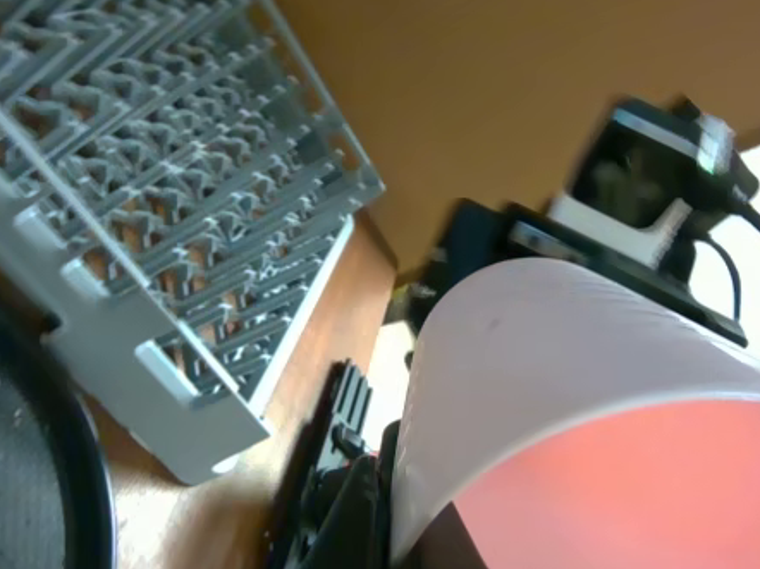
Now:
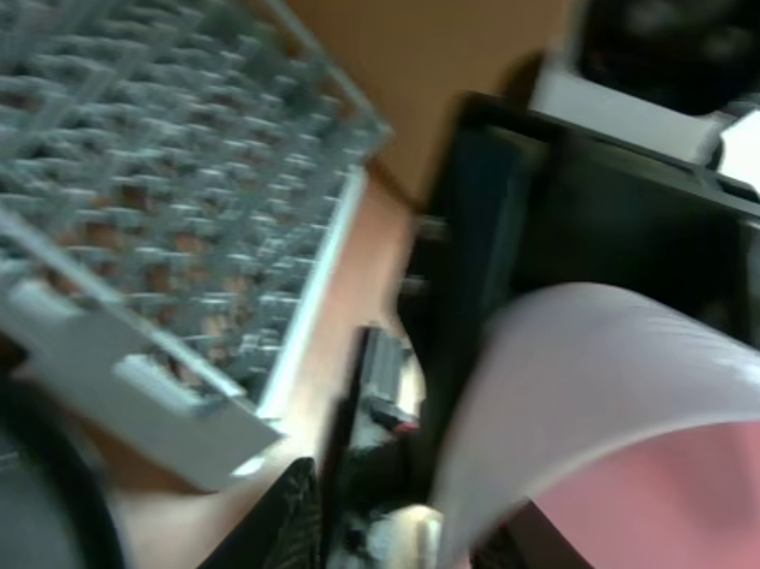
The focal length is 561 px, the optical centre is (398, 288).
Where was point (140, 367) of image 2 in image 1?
[155, 352]
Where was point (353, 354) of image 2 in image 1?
[325, 386]
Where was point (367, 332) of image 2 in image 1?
[340, 367]
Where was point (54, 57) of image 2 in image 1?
[115, 75]
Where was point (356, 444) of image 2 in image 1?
[322, 465]
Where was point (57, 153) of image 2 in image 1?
[106, 157]
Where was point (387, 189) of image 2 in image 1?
[374, 243]
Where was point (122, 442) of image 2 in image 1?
[118, 422]
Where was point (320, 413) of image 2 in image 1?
[290, 433]
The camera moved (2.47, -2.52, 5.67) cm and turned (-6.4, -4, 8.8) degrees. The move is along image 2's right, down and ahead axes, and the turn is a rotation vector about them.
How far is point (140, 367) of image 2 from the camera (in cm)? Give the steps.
Same point in image 1: (155, 352)
Lens distortion: small
Without the rotation = (155, 352) rotated by (6.4, 4, -8.8) degrees = (210, 321)
Shift in x = 210 − 140 = 70 px
Pixels from centre = 210 − 398 = -188 px
Depth = (focal length × move right − pixels from centre × move ahead) ÷ shift = (561 × 2.47 − (-188) × 5.67) ÷ 70 = (1385.67 − (-1065.96)) ÷ 70 = 2451.63 ÷ 70 = 35.0 cm
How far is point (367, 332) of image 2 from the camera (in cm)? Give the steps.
Same point in image 1: (340, 367)
Lens distortion: small
Without the rotation = (340, 367) rotated by (6.4, 4, -8.8) degrees = (387, 309)
Shift in y = 309 − 332 = -23 px
Pixels from centre = 309 − 288 = 21 px
Depth = (focal length × move down − pixels from centre × move ahead) ÷ shift = (561 × (-2.52) − 21 × 5.67) ÷ (-23) = (-1413.72 − 119.07) ÷ (-23) = -1532.79 ÷ (-23) = 66.6 cm
